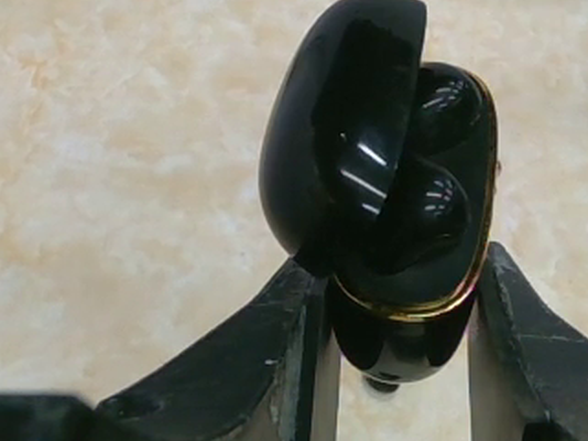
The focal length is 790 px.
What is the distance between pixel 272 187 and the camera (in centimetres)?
11.3

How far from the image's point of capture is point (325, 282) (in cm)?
11.7

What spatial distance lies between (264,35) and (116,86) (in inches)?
4.84

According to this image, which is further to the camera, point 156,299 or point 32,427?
point 156,299

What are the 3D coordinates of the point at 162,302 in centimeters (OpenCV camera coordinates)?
(-7.5, 4.7, 48.0)

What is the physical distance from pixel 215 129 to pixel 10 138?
136 mm

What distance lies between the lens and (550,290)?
486 millimetres

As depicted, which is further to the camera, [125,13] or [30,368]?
[125,13]

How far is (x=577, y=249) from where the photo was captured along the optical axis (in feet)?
1.655

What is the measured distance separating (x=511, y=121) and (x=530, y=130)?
1.6 cm

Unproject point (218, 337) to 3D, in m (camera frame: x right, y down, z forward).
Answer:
(-0.009, 0.014, 0.099)

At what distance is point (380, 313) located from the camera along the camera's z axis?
10.6 cm

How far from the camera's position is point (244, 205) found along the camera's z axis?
1.723ft

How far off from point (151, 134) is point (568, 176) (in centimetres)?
29.4

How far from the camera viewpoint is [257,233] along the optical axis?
0.511 metres

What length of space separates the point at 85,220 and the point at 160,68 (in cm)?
14.6

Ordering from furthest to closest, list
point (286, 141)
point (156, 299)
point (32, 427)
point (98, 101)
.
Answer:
point (98, 101)
point (156, 299)
point (286, 141)
point (32, 427)

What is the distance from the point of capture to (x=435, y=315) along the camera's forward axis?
4.20 inches

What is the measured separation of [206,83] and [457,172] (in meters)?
0.497

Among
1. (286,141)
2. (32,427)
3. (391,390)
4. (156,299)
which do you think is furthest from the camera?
(156,299)

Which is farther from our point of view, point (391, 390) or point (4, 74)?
point (4, 74)

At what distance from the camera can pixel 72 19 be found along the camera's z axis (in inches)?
25.18

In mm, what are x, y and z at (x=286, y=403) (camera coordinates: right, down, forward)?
(0, 19, 83)
